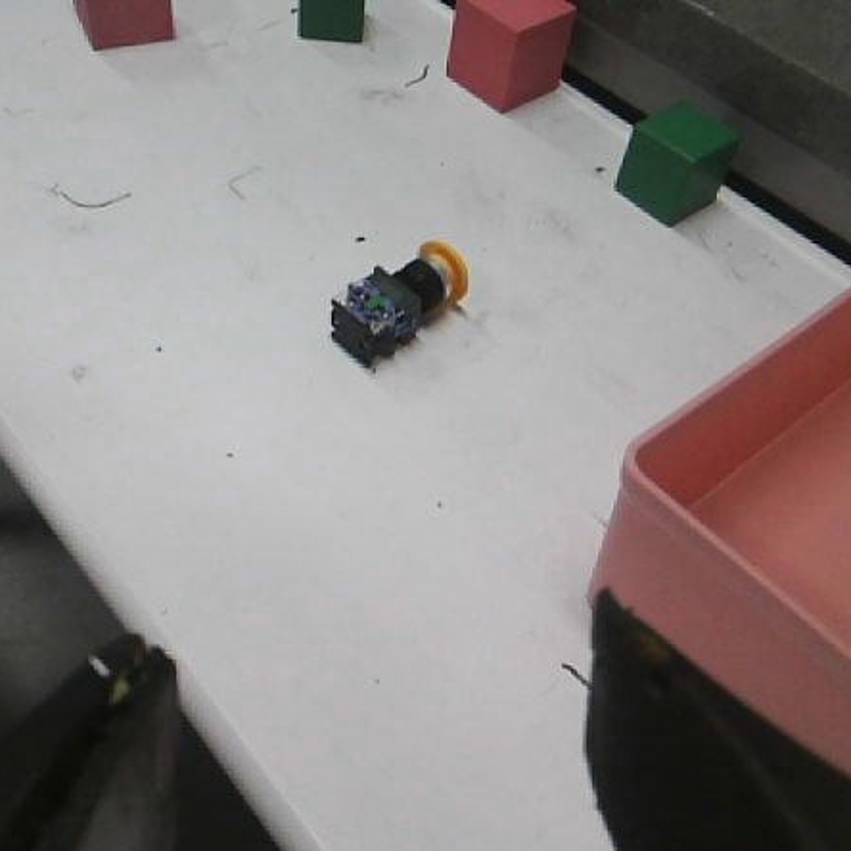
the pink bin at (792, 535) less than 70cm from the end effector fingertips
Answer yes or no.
Yes.

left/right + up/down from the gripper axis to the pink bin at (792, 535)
20.6cm right / 13.6cm down.

